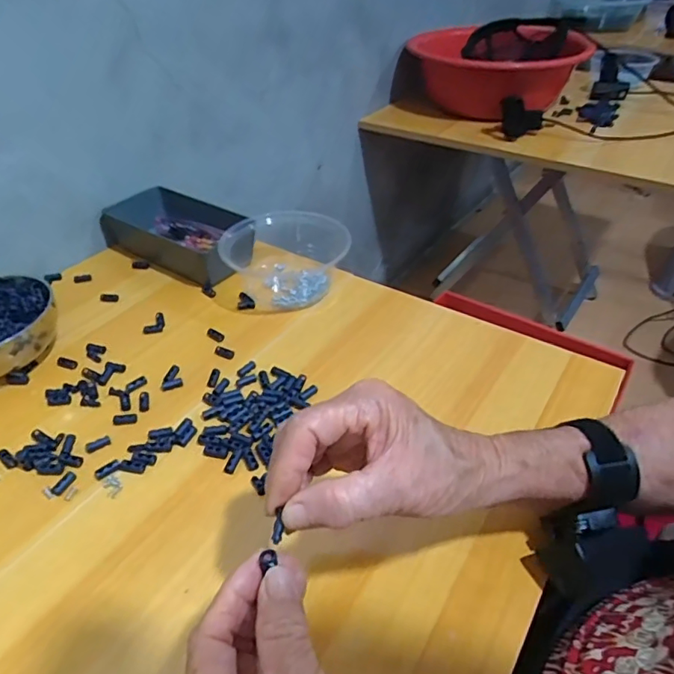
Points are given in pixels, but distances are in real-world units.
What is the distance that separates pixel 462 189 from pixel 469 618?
4.343 feet

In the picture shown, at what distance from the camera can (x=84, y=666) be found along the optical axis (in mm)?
303

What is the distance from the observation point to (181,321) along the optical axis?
547mm

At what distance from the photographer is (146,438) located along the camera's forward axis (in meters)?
0.424

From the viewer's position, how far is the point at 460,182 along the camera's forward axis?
1429 mm

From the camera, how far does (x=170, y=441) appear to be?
42.0 cm

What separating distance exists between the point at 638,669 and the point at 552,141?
0.860 m

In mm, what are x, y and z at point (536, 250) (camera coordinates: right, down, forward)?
(541, -233, 1408)

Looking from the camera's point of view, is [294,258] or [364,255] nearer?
[294,258]

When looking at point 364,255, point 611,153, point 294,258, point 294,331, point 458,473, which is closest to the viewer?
point 458,473

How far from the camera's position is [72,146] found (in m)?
0.597

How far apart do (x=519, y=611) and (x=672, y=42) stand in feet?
5.493

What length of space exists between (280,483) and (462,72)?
0.881m

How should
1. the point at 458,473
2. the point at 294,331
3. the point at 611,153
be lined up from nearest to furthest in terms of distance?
the point at 458,473, the point at 294,331, the point at 611,153

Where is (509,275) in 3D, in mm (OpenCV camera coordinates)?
(491, -175, 1477)

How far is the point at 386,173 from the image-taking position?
1309mm

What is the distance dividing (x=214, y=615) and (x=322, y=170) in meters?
0.900

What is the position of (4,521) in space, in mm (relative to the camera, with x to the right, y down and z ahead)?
(-238, 132, 373)

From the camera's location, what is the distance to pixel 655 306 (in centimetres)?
132.9

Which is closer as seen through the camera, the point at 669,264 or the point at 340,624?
the point at 340,624

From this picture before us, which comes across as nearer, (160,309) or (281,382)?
(281,382)

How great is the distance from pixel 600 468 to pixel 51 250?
607 millimetres

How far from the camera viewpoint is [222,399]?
0.454m
